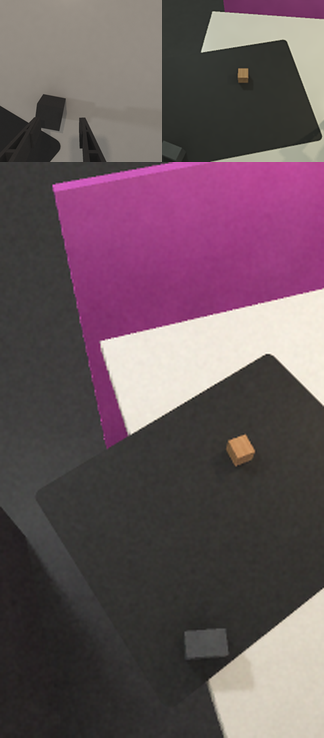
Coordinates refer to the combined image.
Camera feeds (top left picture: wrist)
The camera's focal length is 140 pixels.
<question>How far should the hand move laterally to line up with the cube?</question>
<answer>left: 0.5 inches</answer>
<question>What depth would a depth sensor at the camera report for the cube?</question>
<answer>6.2 inches</answer>
